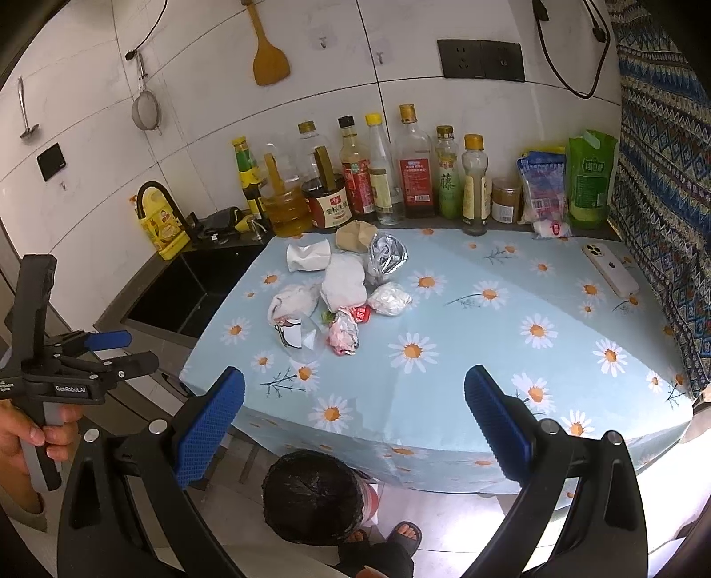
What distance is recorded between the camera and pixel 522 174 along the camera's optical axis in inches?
16.94

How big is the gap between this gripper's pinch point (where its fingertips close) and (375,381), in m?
0.215

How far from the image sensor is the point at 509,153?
455mm

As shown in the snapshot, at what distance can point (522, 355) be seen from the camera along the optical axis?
0.983 feet

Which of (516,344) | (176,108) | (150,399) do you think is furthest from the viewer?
(150,399)

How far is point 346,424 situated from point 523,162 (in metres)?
0.563

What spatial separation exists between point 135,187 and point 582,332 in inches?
47.19

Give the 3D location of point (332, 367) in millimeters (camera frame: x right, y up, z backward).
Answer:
(-27, -98, -358)

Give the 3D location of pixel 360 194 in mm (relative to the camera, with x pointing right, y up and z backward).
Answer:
(18, 220, -569)

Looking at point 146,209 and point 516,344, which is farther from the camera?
point 146,209

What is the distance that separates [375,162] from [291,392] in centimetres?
44.1

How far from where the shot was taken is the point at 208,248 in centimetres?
74.1

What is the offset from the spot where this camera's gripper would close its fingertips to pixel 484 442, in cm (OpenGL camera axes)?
(14.2, -12.3, -11.1)

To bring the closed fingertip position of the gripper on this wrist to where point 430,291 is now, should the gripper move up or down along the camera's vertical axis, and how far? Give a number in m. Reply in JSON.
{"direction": "up", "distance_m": 0.042}

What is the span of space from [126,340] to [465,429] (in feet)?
1.279

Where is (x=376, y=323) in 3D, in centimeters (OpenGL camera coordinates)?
(3.5, -4.2, -39.8)

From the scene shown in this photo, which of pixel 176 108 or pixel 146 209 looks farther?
pixel 146 209

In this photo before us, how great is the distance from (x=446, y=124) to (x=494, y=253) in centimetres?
28.5

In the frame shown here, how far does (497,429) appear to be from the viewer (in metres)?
0.078

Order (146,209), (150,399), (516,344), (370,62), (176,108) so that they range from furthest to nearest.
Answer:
(150,399) > (146,209) > (176,108) > (370,62) > (516,344)

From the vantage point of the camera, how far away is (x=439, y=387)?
302 millimetres

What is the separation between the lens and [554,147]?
0.389 metres

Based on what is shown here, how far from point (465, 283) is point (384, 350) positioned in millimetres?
176

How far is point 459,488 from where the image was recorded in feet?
1.494

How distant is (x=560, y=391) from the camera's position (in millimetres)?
247

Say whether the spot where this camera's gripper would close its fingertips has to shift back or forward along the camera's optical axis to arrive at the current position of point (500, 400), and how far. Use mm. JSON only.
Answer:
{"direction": "back", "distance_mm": 48}
